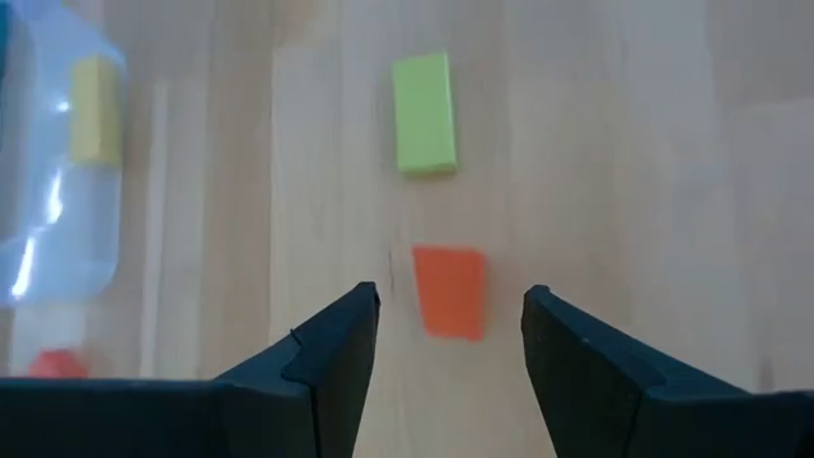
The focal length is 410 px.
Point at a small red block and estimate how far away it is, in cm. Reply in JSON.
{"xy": [448, 291], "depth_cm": 19.7}
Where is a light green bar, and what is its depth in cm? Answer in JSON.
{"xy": [422, 94], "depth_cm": 21.4}
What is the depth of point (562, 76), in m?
0.206
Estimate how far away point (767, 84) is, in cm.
18.1
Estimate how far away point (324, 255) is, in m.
0.230
